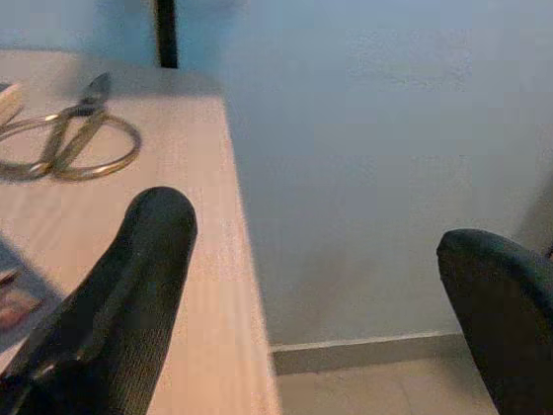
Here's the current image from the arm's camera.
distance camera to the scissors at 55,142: 26.3 centimeters
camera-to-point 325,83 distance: 51.7 centimeters
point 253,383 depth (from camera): 14.3 centimeters
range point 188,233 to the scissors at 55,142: 21.5 centimeters
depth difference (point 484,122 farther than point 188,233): 50.4 centimeters
